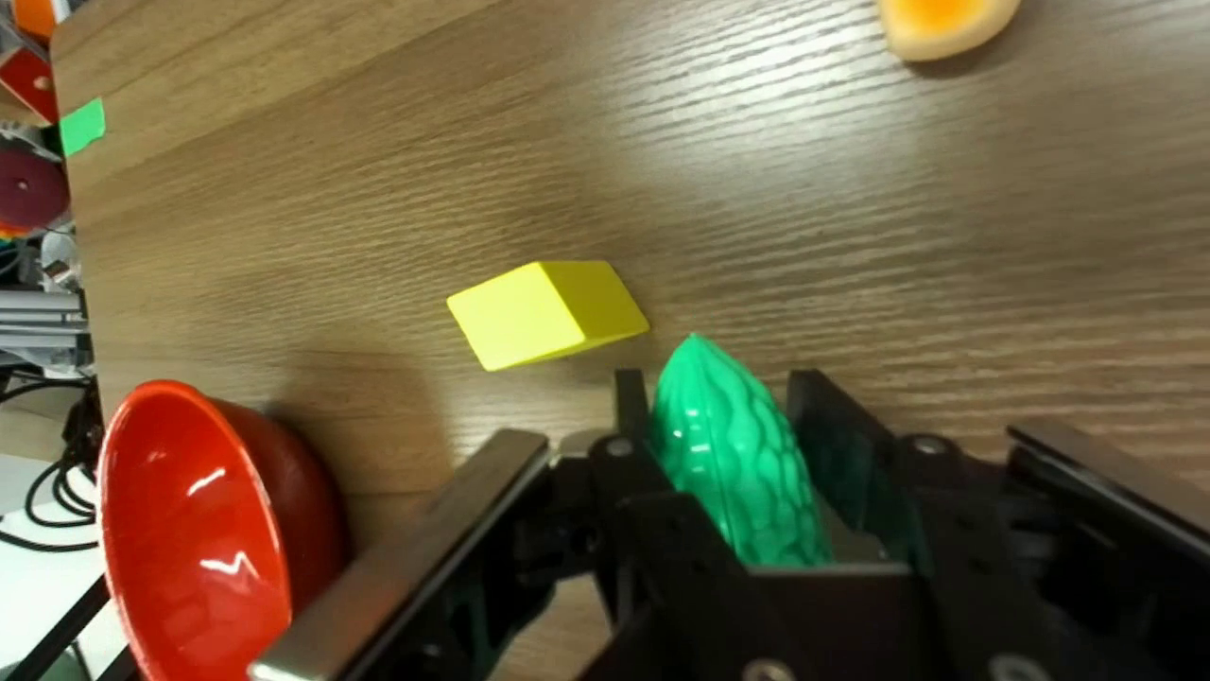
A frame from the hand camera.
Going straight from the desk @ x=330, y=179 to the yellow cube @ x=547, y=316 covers 16.6 cm.
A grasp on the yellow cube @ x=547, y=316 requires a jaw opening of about 2.9 cm.
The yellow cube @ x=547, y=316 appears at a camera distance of 20.2 cm.
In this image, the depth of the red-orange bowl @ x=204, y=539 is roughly 36.6 cm.
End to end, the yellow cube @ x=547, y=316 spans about 5.6 cm.
